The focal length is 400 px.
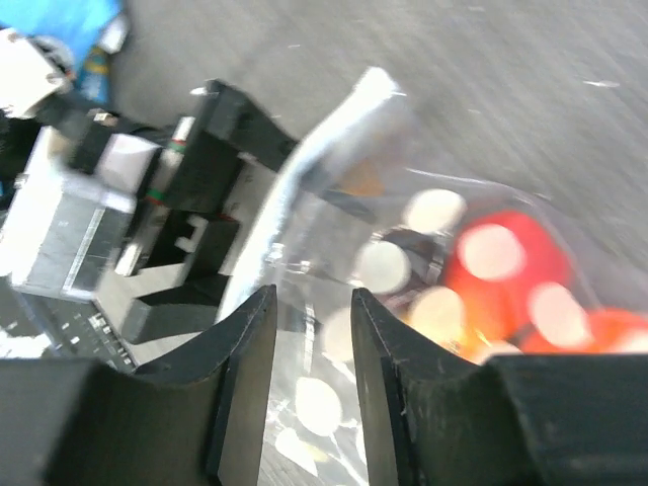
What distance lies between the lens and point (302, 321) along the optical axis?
24.3 centimetres

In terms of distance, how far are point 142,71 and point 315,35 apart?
0.147 m

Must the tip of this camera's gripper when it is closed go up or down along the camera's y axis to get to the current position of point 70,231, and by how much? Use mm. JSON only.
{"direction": "up", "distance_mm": 23}

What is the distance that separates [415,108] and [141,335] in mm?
217

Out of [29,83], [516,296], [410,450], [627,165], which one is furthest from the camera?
[627,165]

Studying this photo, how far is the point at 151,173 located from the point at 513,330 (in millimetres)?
184

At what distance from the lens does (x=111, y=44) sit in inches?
12.26

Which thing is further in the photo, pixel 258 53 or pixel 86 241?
pixel 258 53

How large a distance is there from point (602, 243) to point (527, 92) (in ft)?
0.344

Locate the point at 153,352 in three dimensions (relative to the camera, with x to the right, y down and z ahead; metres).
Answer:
(-0.141, 0.090, 0.337)

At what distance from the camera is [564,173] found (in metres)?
0.246

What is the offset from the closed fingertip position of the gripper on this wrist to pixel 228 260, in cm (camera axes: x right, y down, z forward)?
(-6.7, -0.8, 15.7)

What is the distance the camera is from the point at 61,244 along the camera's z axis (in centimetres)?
12.2

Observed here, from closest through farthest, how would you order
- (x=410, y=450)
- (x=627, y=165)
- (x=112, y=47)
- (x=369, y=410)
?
(x=410, y=450) < (x=369, y=410) < (x=627, y=165) < (x=112, y=47)

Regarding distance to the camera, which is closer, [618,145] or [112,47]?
[618,145]

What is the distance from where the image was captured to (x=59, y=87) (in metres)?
0.124

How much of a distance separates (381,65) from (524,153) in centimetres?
11.2

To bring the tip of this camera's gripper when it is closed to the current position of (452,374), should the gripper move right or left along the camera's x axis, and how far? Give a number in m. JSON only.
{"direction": "right", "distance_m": 0.026}

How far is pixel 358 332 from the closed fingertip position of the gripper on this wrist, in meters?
0.037

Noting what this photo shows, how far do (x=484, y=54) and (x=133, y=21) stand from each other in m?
0.274

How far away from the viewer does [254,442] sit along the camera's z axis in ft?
0.312

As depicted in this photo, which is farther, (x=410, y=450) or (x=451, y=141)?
(x=451, y=141)

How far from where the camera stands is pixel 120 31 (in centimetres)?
31.2

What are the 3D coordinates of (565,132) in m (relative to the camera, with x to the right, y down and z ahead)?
(0.153, -0.072, 0.244)

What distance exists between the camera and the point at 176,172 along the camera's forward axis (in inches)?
6.96

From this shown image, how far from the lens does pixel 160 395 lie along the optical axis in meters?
0.045

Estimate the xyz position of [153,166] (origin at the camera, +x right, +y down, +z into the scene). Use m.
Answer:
(-0.073, -0.036, 0.176)
